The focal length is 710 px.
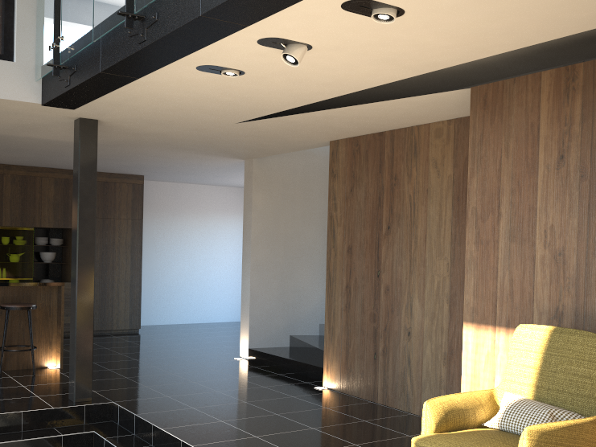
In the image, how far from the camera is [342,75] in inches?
192

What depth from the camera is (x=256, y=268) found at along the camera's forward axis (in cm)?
956

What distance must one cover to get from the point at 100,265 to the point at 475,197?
8155 mm

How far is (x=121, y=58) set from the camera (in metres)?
4.55

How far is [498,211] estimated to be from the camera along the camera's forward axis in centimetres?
488

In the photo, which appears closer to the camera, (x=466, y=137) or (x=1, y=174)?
(x=466, y=137)

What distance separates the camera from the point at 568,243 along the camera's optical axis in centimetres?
443

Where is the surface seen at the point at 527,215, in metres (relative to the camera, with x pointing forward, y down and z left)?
(4.69, -0.05, -1.49)

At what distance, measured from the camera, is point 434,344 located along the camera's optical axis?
21.0 feet

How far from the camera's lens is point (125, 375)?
8108 mm

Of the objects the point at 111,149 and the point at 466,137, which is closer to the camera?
the point at 466,137

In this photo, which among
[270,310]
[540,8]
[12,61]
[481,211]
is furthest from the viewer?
[270,310]

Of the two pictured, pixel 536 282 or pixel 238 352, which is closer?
pixel 536 282

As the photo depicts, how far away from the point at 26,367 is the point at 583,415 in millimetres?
6523

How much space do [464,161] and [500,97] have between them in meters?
1.35

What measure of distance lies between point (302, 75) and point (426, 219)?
2.25 m

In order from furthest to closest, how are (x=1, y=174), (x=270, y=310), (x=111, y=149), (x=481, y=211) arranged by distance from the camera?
(x=1, y=174)
(x=270, y=310)
(x=111, y=149)
(x=481, y=211)

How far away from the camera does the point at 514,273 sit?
4.75 metres

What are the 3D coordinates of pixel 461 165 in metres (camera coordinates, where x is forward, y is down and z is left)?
(6.26, -0.50, -1.42)

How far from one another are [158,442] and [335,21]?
377 cm

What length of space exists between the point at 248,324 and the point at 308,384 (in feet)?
6.16

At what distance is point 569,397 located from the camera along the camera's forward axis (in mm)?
3996

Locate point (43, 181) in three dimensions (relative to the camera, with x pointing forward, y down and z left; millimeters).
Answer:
(11274, -668, 4033)
